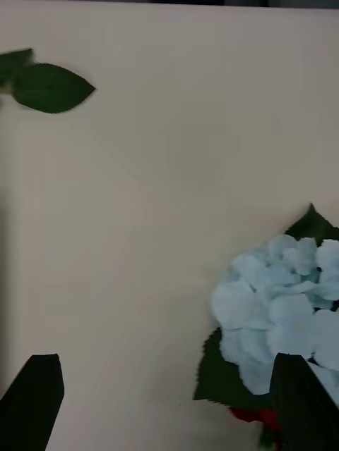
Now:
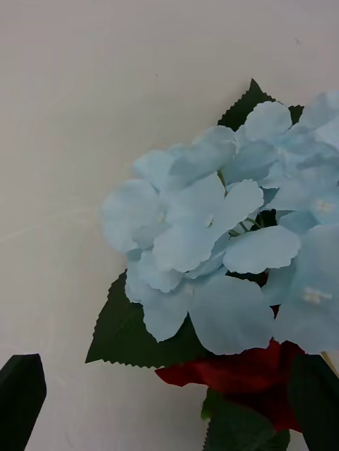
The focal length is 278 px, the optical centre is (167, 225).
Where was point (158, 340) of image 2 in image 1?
[254, 393]
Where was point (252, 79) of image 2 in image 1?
[311, 204]
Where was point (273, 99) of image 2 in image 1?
[324, 218]
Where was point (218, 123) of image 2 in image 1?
[286, 233]
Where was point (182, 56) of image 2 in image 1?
[264, 181]
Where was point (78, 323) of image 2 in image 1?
[173, 366]
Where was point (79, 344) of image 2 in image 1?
[172, 382]
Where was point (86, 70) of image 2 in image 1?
[198, 184]
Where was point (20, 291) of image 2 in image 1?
[135, 339]
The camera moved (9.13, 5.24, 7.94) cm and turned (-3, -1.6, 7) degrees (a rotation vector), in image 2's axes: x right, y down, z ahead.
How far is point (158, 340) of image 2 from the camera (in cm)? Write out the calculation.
In image 1: (254, 393)
Lens distortion: small
With the camera's turn undone = (254, 393) rotated by (3, 1.6, -7) degrees = (279, 363)
Disparity in x = 279 - 158 = 121 px
Pixels from centre = 279 - 167 = 112 px
Depth = (focal length × move right - pixels from centre × move ahead) / disparity = (278 × 9.13 - 112 × 7.94) / 121 = (2538.14 - 889.28) / 121 = 1648.86 / 121 = 13.6 cm
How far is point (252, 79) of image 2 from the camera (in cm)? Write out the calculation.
In image 1: (311, 204)
Lens distortion: small
With the camera's turn undone = (311, 204) rotated by (3, 1.6, -7) degrees = (317, 171)
Disparity in y = 171 - 79 = 92 px
Pixels from centre = 171 - 225 = -54 px
Depth = (focal length × move down - pixels from centre × move ahead) / disparity = (278 × 5.24 - (-54) × 7.94) / 92 = (1456.72 - (-428.76)) / 92 = 1885.48 / 92 = 20.5 cm
